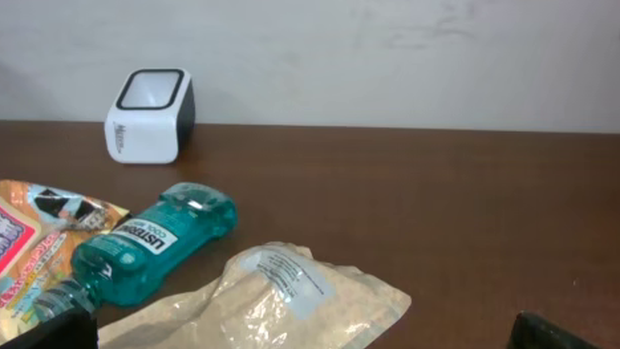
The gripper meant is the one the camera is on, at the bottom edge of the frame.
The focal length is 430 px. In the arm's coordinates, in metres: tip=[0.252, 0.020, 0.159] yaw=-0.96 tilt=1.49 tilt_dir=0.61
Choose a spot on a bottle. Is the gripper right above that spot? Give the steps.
Bottle: pixel (122, 262)
Going straight down, the gripper lands: below the image
Gap right in the image ≈ -0.138 m
Gap up in the image ≈ 0.183 m
Image right, in the arm's axes = (cos(yaw), sin(yaw)) = (cos(-0.96), sin(-0.96)) = (0.574, -0.819)
Image up, in the arm's axes = (-sin(yaw), cos(yaw)) = (0.819, 0.574)
Move = gap right × image right + gap up × image up = -0.138 × (0.574, -0.819) + 0.183 × (0.819, 0.574) = (0.071, 0.218) m
Target = tip + move = (0.252, 0.020) + (0.071, 0.218) = (0.323, 0.238) m
Distance to move = √(0.071² + 0.218²) = 0.229 m
Lined up (within 0.02 m)? 0.229 ≥ 0.02, so no
